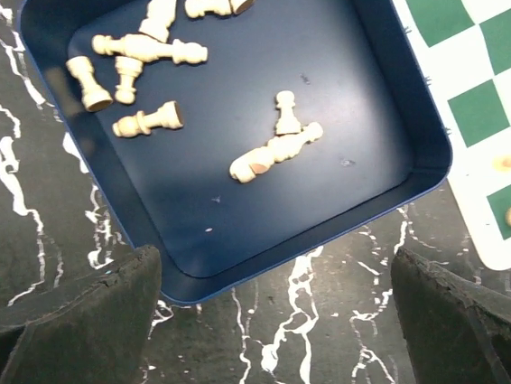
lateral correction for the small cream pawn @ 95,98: left
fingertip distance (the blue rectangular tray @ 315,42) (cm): 16.8
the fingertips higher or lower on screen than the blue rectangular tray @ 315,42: lower
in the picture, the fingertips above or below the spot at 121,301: above
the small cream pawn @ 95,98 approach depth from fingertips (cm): 12.1
